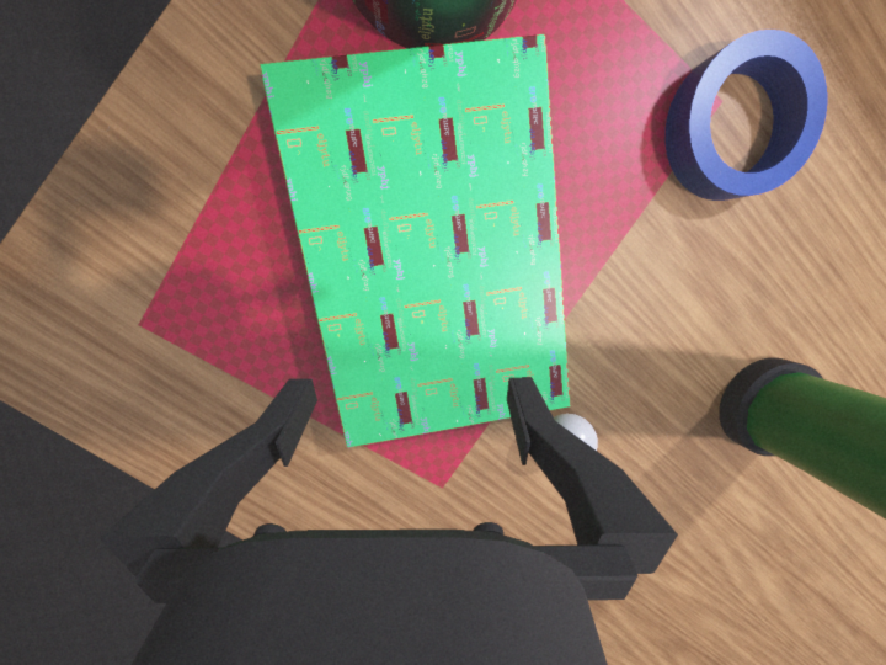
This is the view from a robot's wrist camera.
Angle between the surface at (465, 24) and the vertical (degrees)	1
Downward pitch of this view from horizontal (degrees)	77
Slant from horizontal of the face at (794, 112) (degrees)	90
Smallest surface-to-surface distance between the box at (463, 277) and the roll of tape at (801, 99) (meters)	0.10
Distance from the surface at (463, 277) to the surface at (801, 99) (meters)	0.28
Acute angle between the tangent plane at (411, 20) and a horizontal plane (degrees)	89
